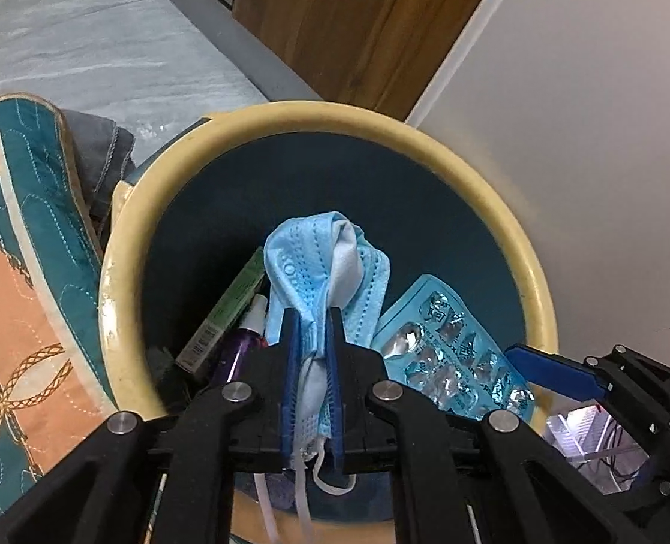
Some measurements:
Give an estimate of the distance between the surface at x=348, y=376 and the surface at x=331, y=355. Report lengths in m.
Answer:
0.010 metres
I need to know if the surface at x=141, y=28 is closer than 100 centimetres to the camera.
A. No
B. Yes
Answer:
B
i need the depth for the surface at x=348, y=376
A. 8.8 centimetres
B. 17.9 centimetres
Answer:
A
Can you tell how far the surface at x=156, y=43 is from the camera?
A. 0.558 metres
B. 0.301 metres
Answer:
A
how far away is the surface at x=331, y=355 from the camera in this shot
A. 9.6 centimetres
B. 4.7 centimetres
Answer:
A
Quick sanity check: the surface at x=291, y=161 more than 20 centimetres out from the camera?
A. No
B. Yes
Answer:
B
